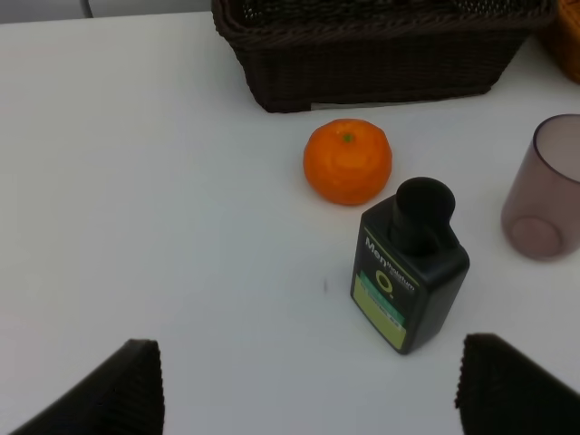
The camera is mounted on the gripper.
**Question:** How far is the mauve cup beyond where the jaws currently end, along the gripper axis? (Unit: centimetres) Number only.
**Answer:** 25.8

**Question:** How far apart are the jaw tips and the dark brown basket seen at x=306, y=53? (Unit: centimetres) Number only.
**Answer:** 38.9

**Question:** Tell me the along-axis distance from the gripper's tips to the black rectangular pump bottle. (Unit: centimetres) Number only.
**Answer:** 17.8

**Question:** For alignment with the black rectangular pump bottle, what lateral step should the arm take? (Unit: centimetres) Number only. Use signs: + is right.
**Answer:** 6.5

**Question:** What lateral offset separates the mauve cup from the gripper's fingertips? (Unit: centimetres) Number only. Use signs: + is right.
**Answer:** 17.1

